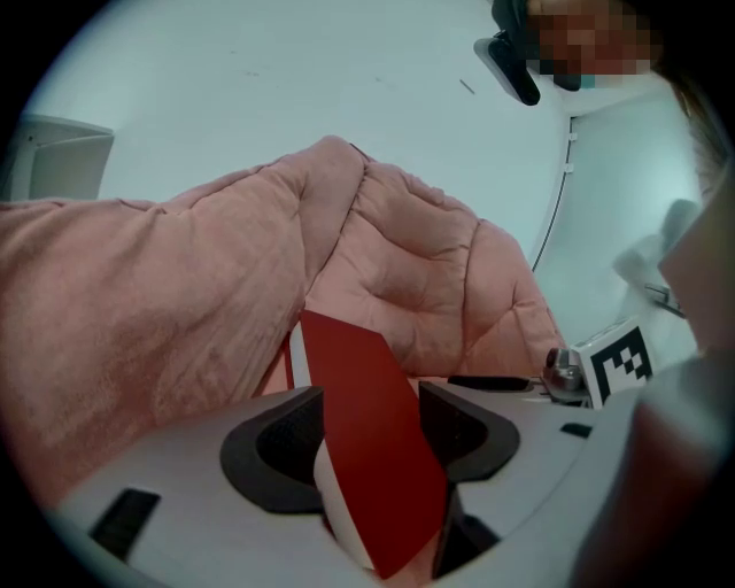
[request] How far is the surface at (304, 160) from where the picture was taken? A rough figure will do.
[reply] ~10 in
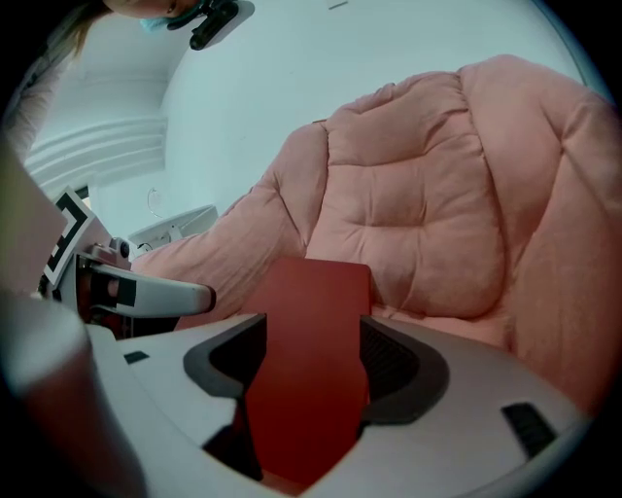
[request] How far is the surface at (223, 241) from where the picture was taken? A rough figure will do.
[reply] ~9 in
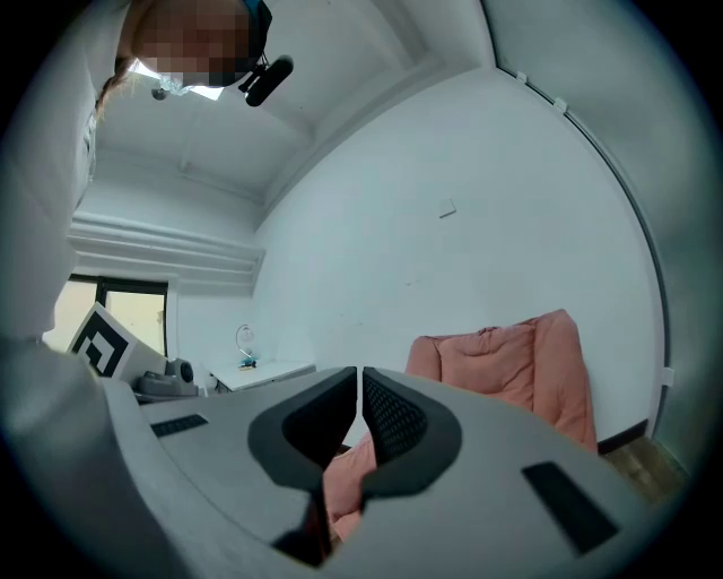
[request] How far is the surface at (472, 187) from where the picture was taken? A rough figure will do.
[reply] ~26 in
